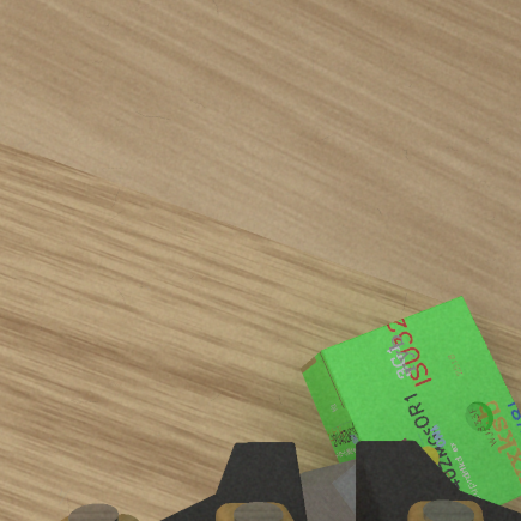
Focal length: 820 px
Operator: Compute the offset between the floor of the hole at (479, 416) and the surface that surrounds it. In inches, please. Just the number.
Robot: 0.2
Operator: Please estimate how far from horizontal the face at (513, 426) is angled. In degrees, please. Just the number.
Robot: 0
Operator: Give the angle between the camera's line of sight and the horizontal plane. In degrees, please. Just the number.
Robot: 71
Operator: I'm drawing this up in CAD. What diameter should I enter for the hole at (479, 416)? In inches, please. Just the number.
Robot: 0.5
